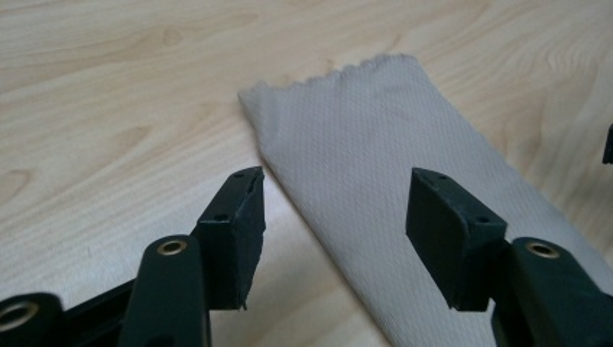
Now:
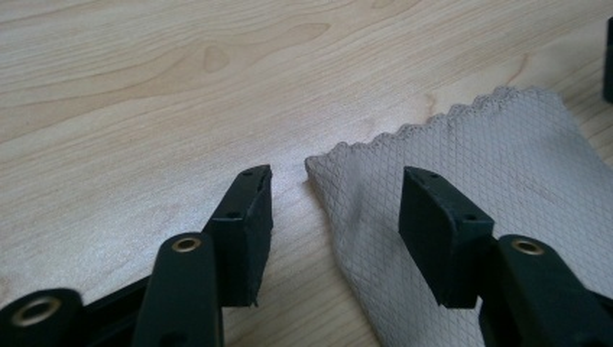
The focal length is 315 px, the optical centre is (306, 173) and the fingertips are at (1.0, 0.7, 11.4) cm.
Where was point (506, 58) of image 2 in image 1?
[384, 37]
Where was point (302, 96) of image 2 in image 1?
[238, 60]
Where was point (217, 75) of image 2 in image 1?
[174, 47]
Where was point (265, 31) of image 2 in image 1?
[209, 19]
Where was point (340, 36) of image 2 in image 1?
[266, 23]
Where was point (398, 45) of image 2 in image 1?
[308, 29]
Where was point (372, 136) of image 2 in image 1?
[287, 85]
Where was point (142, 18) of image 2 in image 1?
[114, 9]
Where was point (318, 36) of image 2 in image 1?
[249, 23]
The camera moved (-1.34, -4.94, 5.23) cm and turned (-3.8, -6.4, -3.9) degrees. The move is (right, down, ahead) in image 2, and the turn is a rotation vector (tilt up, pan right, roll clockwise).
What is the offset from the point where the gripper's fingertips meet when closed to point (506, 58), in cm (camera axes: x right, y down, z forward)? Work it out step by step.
In image 1: (384, 37)
Lens distortion: small
With the camera's turn undone = (384, 37) rotated by (3.8, 6.4, 3.9) degrees = (436, 13)
Shift in x = 436 - 506 = -70 px
Pixels from centre = 436 - 306 = 130 px
Depth = (focal length * move right - pixels from centre * move ahead) / shift = (315 * (-1.34) - 130 * 5.23) / (-70) = (-422.1 - 679.9) / (-70) = -1102 / (-70) = 15.7 cm
Right of the camera = (x - centre x) * depth / focal length = (506 - 306) * 15.7 / 315 = 10.0 cm
Down from the camera = (y - centre y) * depth / focal length = (58 - 173) * 15.7 / 315 = -5.7 cm
Offset = (right, down, depth) - fingertips = (10.0, -5.7, 15.7) - (1.0, 0.7, 11.4) = (9.0, -6.4, 4.3) cm
Between the fingers? no
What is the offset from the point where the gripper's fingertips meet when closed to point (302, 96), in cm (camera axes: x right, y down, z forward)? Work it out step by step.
In image 1: (238, 60)
Lens distortion: small
With the camera's turn undone = (238, 60) rotated by (3.8, 6.4, 3.9) degrees = (281, 35)
Shift in y = 35 - 96 = -61 px
Pixels from centre = 35 - 173 = -138 px
Depth = (focal length * move down - pixels from centre * move ahead) / shift = (315 * (-4.94) - (-138) * 5.23) / (-61) = (-1556.1 - (-721.74)) / (-61) = -834.36 / (-61) = 13.7 cm
Right of the camera = (x - centre x) * depth / focal length = (302 - 306) * 13.7 / 315 = -0.2 cm
Down from the camera = (y - centre y) * depth / focal length = (96 - 173) * 13.7 / 315 = -3.3 cm
Offset = (right, down, depth) - fingertips = (-0.2, -3.3, 13.7) - (1.0, 0.7, 11.4) = (-1.2, -4.0, 2.3) cm
Between the fingers? no
